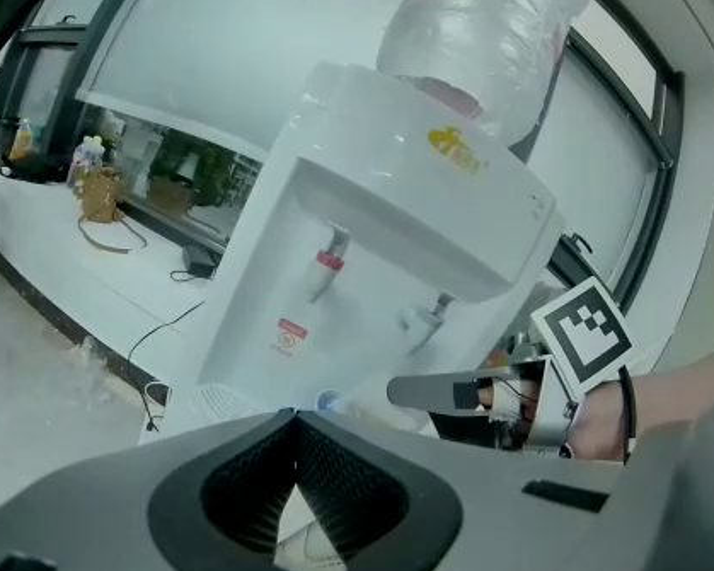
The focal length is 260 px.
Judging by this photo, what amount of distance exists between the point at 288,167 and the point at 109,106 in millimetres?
1210

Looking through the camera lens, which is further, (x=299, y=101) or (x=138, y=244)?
(x=138, y=244)

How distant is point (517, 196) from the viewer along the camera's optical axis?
0.24 metres

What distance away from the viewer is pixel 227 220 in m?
0.84

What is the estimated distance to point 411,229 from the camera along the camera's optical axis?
0.24 metres

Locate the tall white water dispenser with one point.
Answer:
(379,224)

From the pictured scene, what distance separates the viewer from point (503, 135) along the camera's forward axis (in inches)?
11.77

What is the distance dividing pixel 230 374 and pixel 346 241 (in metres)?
0.22

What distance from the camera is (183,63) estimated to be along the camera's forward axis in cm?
64.9

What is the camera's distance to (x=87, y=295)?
1.582 feet

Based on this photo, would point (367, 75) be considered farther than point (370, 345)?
No

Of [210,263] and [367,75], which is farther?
[210,263]

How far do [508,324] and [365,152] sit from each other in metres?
0.23

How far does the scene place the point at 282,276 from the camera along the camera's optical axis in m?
0.27

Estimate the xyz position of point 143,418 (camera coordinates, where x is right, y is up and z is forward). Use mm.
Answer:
(-582, -388, 515)

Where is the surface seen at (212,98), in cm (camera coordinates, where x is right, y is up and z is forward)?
(-47.8, 68.7, 70.4)

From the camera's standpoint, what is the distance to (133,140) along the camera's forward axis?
70.7 centimetres

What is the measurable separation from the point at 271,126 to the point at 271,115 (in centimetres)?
4.3
